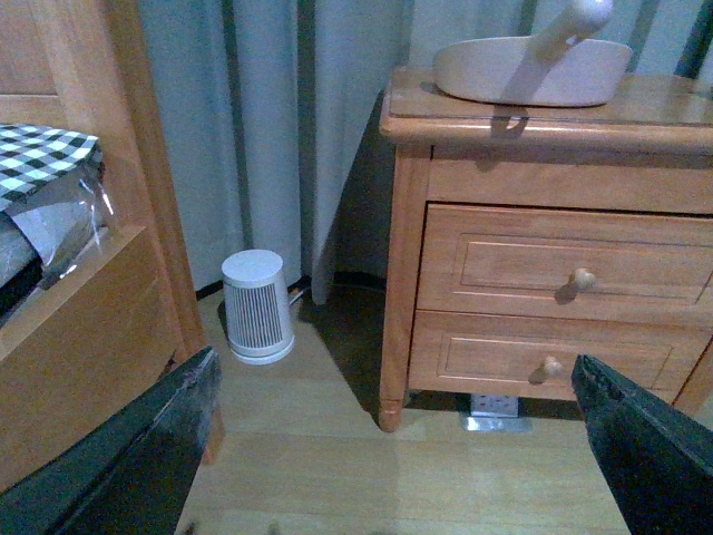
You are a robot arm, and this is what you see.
When you look at this photo, can you tell me which of the two, the spot at x=353, y=516 or the spot at x=121, y=271, is positioned farther away from the camera that took it? The spot at x=353, y=516.
For the spot at x=468, y=155 and the spot at x=49, y=184, which is farther from the camera? The spot at x=468, y=155.
What's the straight distance from the spot at x=468, y=155 over to the spot at x=49, y=184? Round it. Spell it out. Fifteen inches.
Can you measure the spot at x=477, y=250 to the spot at x=121, y=271? Round it. Spell it out. Fourteen inches.
In the actual world, the spot at x=213, y=202 is how far from the spot at x=17, y=284? Round it. Spell it out. Twenty-two inches.
Which lies at a shorter distance from the camera: the spot at x=213, y=202 or the spot at x=477, y=250? The spot at x=477, y=250.
How far away does the spot at x=17, y=284 sit from the point where this was shot? Round it. Spell it out. Thirteen inches.
